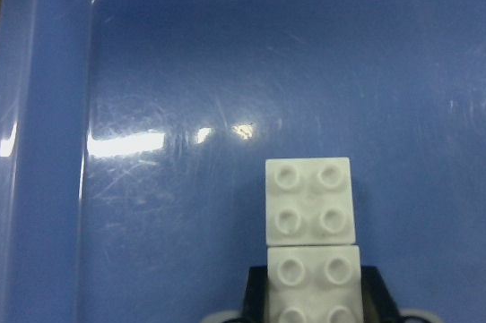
[request] The blue tray located at <169, 57> is on the left or the right of the end effector?
[reply] left
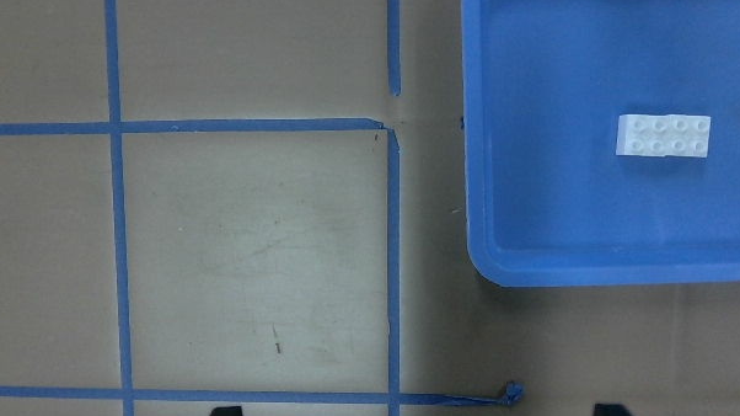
[request] The white block located at <677, 136> is on the left or the right of the end effector?
[reply] right
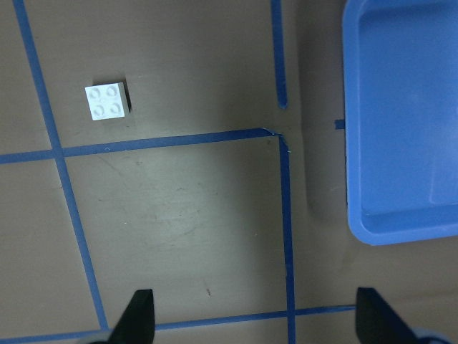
[request] The blue tray located at <401, 42> is on the left or the right of the end effector?
[reply] right
